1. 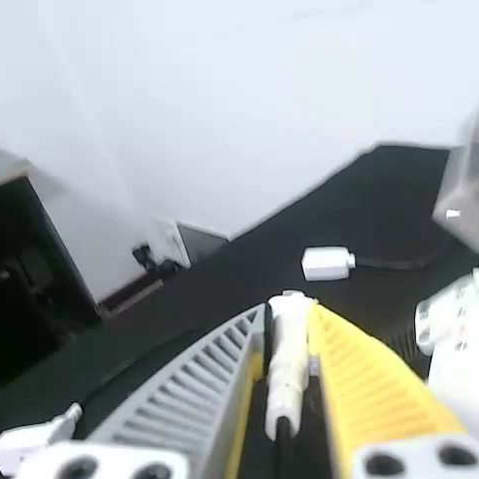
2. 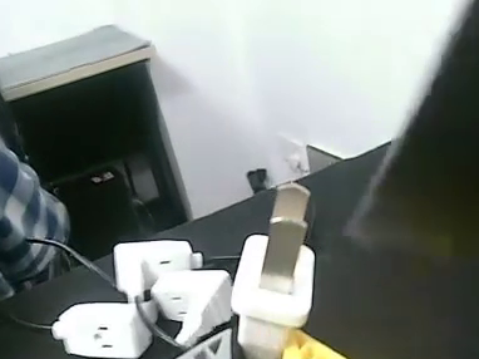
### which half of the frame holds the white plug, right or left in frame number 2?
left

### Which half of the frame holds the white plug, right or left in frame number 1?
right

